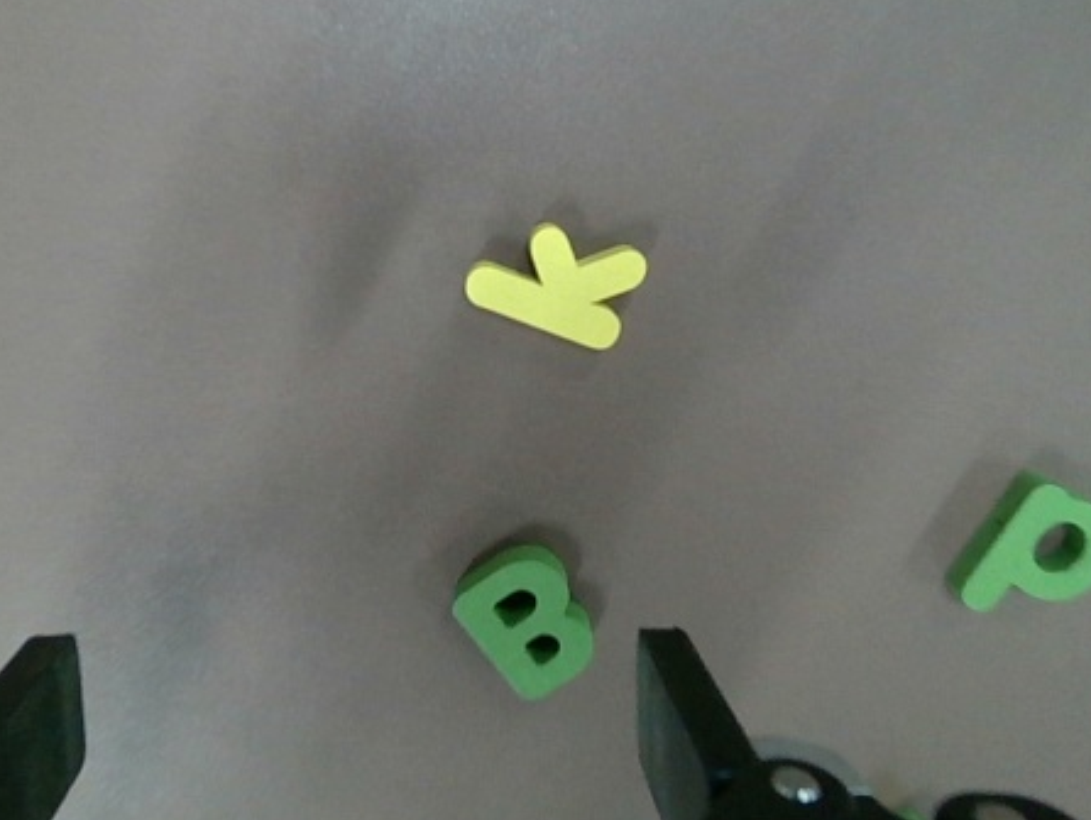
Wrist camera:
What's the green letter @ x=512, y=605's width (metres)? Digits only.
0.024
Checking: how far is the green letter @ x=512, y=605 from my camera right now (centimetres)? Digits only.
21.5
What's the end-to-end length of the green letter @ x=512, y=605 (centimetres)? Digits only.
3.4
